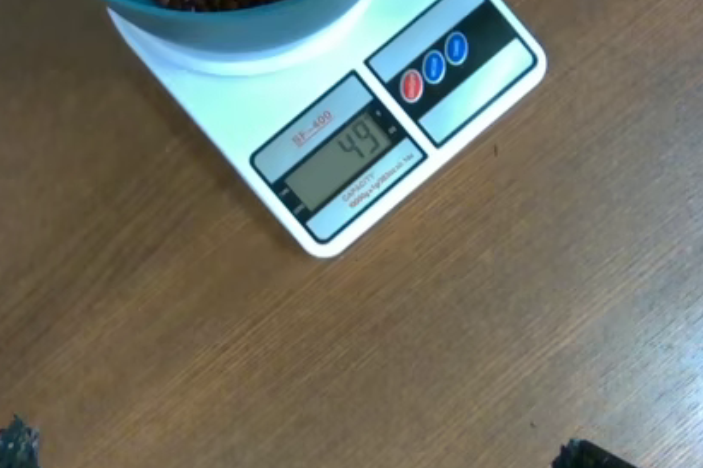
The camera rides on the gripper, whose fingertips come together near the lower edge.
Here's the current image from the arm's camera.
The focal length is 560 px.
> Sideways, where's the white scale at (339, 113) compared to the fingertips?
right: 1.7 centimeters
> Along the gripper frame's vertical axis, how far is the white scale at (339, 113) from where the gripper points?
up: 2.2 centimeters
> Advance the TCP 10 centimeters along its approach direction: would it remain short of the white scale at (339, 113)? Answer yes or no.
yes
